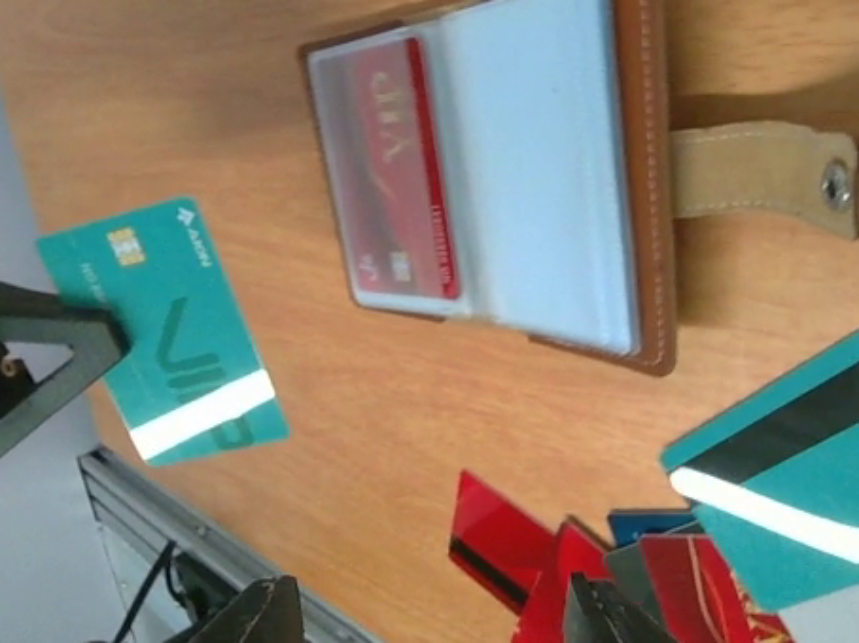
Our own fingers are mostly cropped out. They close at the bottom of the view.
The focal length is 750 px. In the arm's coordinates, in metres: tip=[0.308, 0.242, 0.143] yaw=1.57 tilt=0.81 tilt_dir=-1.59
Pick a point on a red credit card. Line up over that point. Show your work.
Red credit card: pixel (392, 190)
Going straight down, the gripper lands at: (833, 334)
Gap right in the picture ≈ -0.143 m
Gap up in the picture ≈ 0.014 m
Picture right, in the arm's axes = (cos(yaw), sin(yaw)) = (cos(1.57), sin(1.57)) = (0.001, 1.000)
Picture up, in the arm's axes = (-sin(yaw), cos(yaw)) = (-1.000, 0.001)
Move = gap right × picture right + gap up × picture up = -0.143 × (0.001, 1.000) + 0.014 × (-1.000, 0.001) = (-0.014, -0.143) m
New position = tip + move = (0.308, 0.242) + (-0.014, -0.143) = (0.294, 0.099) m
Distance to move = √((-0.014)² + (-0.143)²) = 0.144 m
Lined up already (within 0.02 m)? 0.144 ≥ 0.02, so no
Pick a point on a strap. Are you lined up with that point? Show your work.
Strap: pixel (784, 169)
Going straight down, the gripper lands at: (833, 334)
Gap right in the picture ≈ -0.018 m
Gap up in the picture ≈ 0.037 m
Picture right, in the arm's axes = (cos(yaw), sin(yaw)) = (cos(1.57), sin(1.57)) = (0.001, 1.000)
Picture up, in the arm's axes = (-sin(yaw), cos(yaw)) = (-1.000, 0.001)
Move = gap right × picture right + gap up × picture up = -0.018 × (0.001, 1.000) + 0.037 × (-1.000, 0.001) = (-0.037, -0.018) m
New position = tip + move = (0.308, 0.242) + (-0.037, -0.018) = (0.271, 0.224) m
Distance to move = √((-0.037)² + (-0.018)²) = 0.041 m
Lined up (within 0.02 m)? 0.041 ≥ 0.02, so no
